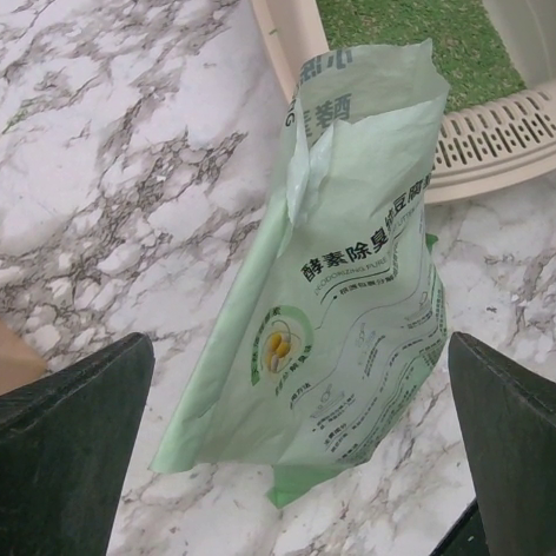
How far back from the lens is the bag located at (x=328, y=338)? The camera is 284 millimetres from the bag located at (x=328, y=338).
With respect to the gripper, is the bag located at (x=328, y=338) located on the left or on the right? Right, I think.
